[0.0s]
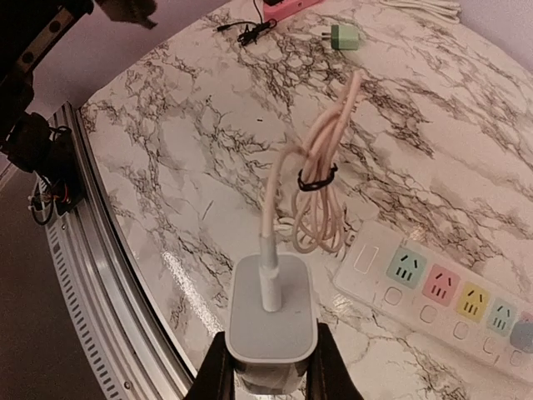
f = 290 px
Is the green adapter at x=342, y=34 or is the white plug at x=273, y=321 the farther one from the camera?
Of the green adapter at x=342, y=34 and the white plug at x=273, y=321, the more distant from the viewpoint is the green adapter.
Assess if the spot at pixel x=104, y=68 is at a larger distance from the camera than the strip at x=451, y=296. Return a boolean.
True
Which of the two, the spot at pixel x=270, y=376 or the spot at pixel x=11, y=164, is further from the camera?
From the camera's viewpoint, the farther of the spot at pixel x=270, y=376 and the spot at pixel x=11, y=164 is the spot at pixel x=11, y=164.
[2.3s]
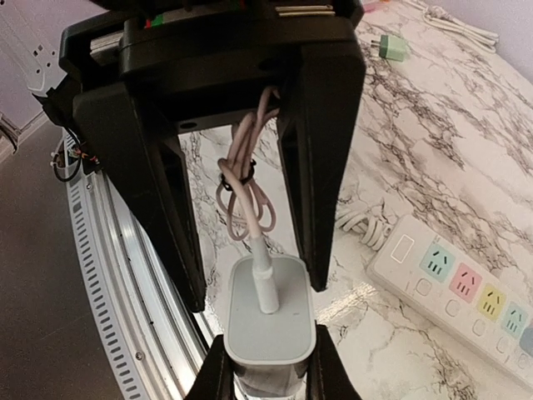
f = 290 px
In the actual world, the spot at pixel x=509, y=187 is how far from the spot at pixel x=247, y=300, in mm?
The spot at pixel x=247, y=300 lies at a distance from the spot at pixel x=509, y=187 of about 417 millimeters.
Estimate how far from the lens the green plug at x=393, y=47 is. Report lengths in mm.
Looking through the camera, the green plug at x=393, y=47 is about 401 millimeters away.
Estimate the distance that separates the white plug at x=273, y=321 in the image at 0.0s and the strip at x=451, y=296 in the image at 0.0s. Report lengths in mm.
The straight-line distance between the white plug at x=273, y=321 in the image at 0.0s and the strip at x=451, y=296 in the image at 0.0s is 241 millimeters.
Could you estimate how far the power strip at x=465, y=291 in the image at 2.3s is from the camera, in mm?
Relative to the camera, the power strip at x=465, y=291 in the image at 2.3s sits at a depth of 237 millimeters.
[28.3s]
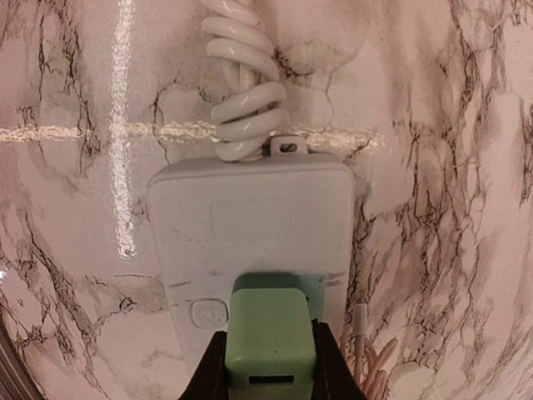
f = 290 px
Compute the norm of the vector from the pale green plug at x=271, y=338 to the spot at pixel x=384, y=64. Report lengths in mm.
The estimated distance from the spot at pixel x=384, y=64 to the pale green plug at x=271, y=338 is 124 millimeters.
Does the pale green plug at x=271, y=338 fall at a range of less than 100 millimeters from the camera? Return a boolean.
True
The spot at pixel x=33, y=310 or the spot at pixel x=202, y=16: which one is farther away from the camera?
Measured from the camera, the farther of the spot at pixel x=33, y=310 and the spot at pixel x=202, y=16 is the spot at pixel x=33, y=310.
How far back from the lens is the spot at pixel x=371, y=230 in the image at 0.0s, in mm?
The spot at pixel x=371, y=230 in the image at 0.0s has a depth from the camera of 271 millimeters.
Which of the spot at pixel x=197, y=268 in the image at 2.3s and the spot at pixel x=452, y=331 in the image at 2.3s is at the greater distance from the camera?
Given the spot at pixel x=197, y=268 in the image at 2.3s and the spot at pixel x=452, y=331 in the image at 2.3s, the farther one from the lens is the spot at pixel x=452, y=331 in the image at 2.3s.
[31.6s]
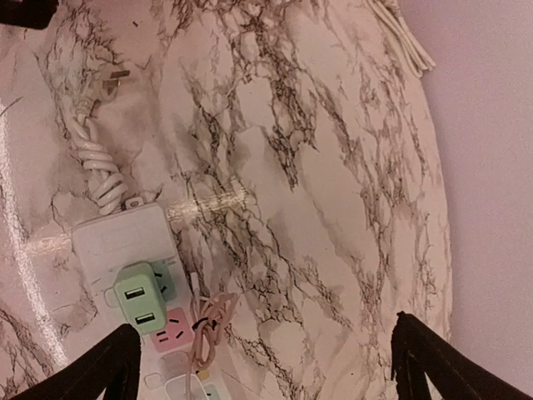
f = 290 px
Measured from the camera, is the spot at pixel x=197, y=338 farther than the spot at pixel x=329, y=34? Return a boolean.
False
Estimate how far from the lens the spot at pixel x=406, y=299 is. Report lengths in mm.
Along the camera's viewing axis, the spot at pixel x=406, y=299 is 383 millimeters out.
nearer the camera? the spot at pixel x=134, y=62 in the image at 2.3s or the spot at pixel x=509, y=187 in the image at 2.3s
Between the spot at pixel x=134, y=62 in the image at 2.3s and the spot at pixel x=509, y=187 in the image at 2.3s, the lens is nearest to the spot at pixel x=134, y=62 in the image at 2.3s.
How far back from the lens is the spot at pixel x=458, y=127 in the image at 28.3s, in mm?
Relative to the camera, the spot at pixel x=458, y=127 in the image at 28.3s sits at a depth of 126 millimeters.
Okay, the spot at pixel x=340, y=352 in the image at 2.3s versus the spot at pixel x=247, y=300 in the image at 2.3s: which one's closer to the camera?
The nearer to the camera, of the spot at pixel x=340, y=352 in the image at 2.3s and the spot at pixel x=247, y=300 in the image at 2.3s, is the spot at pixel x=247, y=300 in the image at 2.3s.
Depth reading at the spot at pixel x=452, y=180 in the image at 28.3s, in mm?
Measured from the camera, the spot at pixel x=452, y=180 in the image at 28.3s is 134 millimeters away.
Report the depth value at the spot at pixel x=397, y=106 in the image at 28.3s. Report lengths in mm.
The z-distance from the camera to the spot at pixel x=397, y=106 in the image at 28.3s is 123 millimeters.
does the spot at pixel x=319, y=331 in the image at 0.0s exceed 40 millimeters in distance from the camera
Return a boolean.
True
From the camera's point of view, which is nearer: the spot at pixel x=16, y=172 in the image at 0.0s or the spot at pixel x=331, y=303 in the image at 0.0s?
Of the spot at pixel x=16, y=172 in the image at 0.0s and the spot at pixel x=331, y=303 in the image at 0.0s, nearest the camera position is the spot at pixel x=331, y=303 in the image at 0.0s.
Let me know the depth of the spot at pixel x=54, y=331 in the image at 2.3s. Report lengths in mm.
The camera is separated from the spot at pixel x=54, y=331 in the image at 2.3s by 323 millimeters.
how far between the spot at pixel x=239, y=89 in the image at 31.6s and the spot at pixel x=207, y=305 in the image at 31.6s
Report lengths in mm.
The spot at pixel x=239, y=89 in the image at 31.6s and the spot at pixel x=207, y=305 in the image at 31.6s are 214 millimeters apart.
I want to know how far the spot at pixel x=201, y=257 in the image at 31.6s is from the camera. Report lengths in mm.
From the look of it, the spot at pixel x=201, y=257 in the image at 31.6s is 256 millimeters from the camera.
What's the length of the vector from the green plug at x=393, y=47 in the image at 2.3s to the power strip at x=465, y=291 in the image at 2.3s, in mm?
The green plug at x=393, y=47 in the image at 2.3s and the power strip at x=465, y=291 in the image at 2.3s are 386 millimeters apart.
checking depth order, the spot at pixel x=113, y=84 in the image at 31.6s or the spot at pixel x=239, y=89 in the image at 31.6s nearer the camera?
Looking at the spot at pixel x=113, y=84 in the image at 31.6s and the spot at pixel x=239, y=89 in the image at 31.6s, what sits nearer the lens is the spot at pixel x=113, y=84 in the image at 31.6s.
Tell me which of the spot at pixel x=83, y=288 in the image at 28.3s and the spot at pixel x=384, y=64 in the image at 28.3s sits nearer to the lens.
Comparing the spot at pixel x=83, y=288 in the image at 28.3s and the spot at pixel x=384, y=64 in the image at 28.3s, the smaller distance from the camera belongs to the spot at pixel x=384, y=64 in the image at 28.3s.
